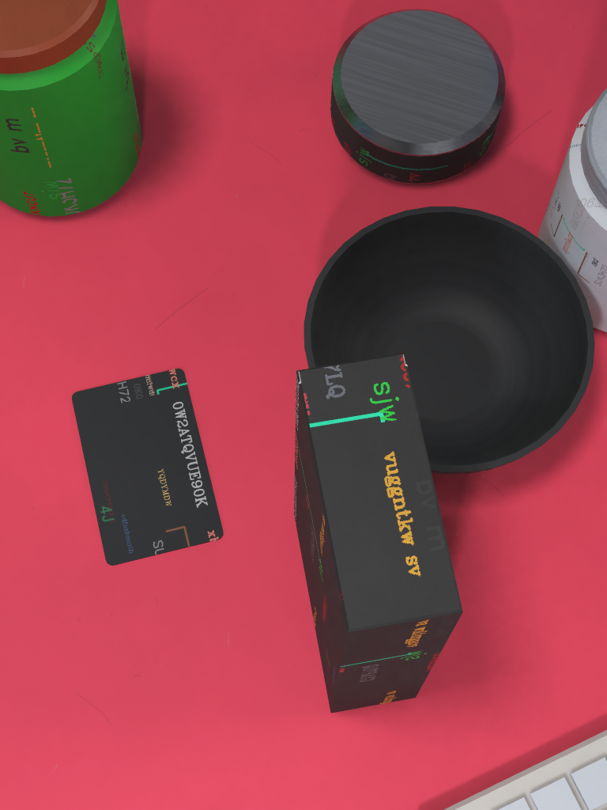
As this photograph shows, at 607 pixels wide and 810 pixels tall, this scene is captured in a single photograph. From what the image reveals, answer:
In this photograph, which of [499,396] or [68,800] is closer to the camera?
[68,800]

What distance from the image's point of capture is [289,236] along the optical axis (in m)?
0.663

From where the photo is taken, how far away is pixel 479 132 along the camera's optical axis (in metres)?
0.649

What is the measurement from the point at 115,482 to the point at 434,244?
18.5cm

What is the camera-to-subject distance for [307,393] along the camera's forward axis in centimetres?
45.0

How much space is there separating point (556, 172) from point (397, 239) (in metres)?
0.106

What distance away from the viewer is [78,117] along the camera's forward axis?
59.2 centimetres

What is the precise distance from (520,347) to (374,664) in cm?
20.7

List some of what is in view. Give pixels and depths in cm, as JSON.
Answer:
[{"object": "can", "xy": [416, 96], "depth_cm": 65.2}, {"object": "bowl", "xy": [460, 329], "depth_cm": 64.2}]

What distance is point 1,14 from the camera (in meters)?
0.550

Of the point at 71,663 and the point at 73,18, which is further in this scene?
the point at 71,663

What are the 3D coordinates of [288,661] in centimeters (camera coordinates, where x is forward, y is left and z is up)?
(58.7, 0.6, -11.2)

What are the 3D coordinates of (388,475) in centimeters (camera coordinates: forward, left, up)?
(44.0, -2.8, -2.3)

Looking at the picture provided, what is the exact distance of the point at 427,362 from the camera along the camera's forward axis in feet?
2.084

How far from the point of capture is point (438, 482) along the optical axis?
2.028ft

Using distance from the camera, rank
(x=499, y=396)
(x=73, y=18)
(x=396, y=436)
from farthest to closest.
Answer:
(x=499, y=396) > (x=73, y=18) > (x=396, y=436)

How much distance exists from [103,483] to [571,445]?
216 millimetres

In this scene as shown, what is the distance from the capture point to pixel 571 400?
0.587 metres
